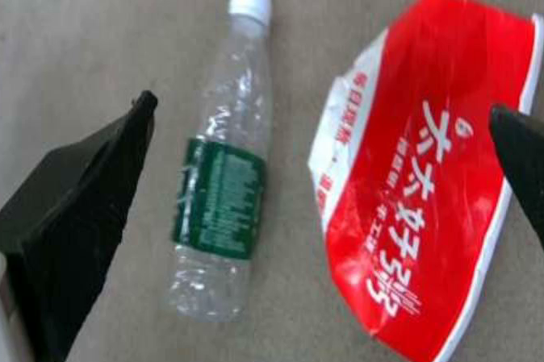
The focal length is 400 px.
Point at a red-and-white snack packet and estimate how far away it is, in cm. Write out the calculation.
Pixel: (422, 178)
Endpoints: (310, 152), (509, 199)
Size in pixels = √((509 − 310)² + (199 − 152)²) = 204 px
True size ≈ 10.2 cm
Depth = focal length × true size / size in pixels = 400 × 10.2 / 204 = 20.0 cm
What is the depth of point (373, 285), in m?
0.211
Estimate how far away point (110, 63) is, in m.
0.372
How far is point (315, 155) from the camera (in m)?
0.213
